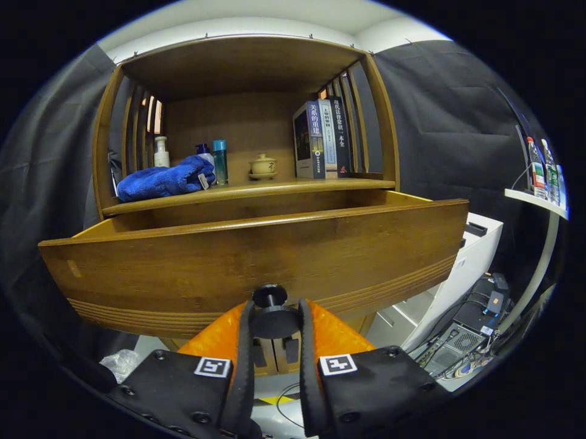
the spot at pixel 173,256 depth (from camera) (cm) ... 13
the spot at pixel 251,173 camera range (cm) ... 66
3D dist the spot at pixel 364,226 to the spot at pixel 173,256 (cm) ... 16
nearest pick (the spot at pixel 364,226, the spot at pixel 165,124) ... spot at pixel 364,226
camera range to the spot at pixel 201,274 (cm) ... 14
